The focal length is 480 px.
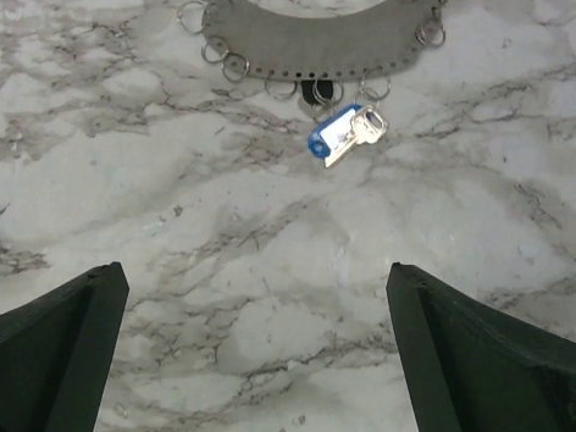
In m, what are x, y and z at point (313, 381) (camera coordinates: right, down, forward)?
(0.017, 0.112, 0.325)

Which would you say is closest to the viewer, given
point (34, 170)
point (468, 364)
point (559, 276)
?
point (468, 364)

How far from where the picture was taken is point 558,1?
346mm

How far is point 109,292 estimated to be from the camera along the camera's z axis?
5.37 inches

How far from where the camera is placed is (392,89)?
0.34 meters

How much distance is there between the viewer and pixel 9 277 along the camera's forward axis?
344 mm

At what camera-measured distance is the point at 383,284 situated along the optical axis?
329 mm

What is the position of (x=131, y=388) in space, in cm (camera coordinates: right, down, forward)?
(-11.0, 12.1, 33.0)

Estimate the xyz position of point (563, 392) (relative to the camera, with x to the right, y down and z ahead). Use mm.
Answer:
(35, 22, 61)

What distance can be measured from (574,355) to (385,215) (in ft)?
0.85

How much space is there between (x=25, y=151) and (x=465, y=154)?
0.32 meters

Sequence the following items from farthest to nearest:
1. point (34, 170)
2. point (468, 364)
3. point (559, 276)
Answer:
point (34, 170) → point (559, 276) → point (468, 364)

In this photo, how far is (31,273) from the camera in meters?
0.34

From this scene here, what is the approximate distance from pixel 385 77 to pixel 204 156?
14.2cm

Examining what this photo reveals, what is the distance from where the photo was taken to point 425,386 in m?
0.12

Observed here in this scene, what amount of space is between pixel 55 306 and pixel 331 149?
25.8 centimetres

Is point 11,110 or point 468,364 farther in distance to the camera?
point 11,110

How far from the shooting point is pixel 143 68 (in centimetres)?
35.7

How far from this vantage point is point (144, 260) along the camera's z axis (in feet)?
1.12

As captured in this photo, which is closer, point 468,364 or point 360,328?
point 468,364

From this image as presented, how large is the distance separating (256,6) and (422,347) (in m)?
0.31

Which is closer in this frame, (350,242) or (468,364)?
(468,364)

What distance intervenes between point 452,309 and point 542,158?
0.28 m
